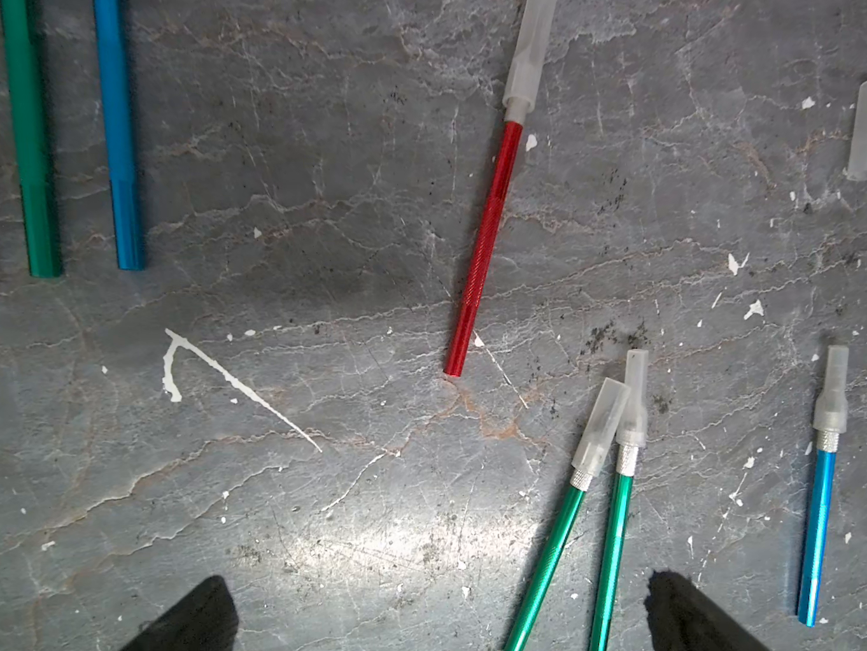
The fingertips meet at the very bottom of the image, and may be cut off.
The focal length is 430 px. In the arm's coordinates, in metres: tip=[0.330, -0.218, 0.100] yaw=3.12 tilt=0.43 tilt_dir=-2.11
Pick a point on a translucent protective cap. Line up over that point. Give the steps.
Translucent protective cap: pixel (633, 428)
Spot straight below the gripper: (399, 473)
Offset right in the picture: about 0.103 m
Offset up in the picture: about 0.014 m
Picture right, in the arm's axes = (cos(yaw), sin(yaw)) = (cos(3.12), sin(3.12)) = (-1.000, 0.022)
Picture up, in the arm's axes = (-sin(yaw), cos(yaw)) = (-0.022, -1.000)
Move = offset right * picture right + offset up * picture up = 0.103 * (-1.000, 0.022) + 0.014 * (-0.022, -1.000) = (-0.103, -0.012) m
New position = tip + move = (0.330, -0.218) + (-0.103, -0.012) = (0.227, -0.230) m
Length of the move = sqrt((-0.103)^2 + (-0.012)^2) = 0.104 m
Lined up before moving (within 0.02 m)? 0.104 >= 0.02, so no
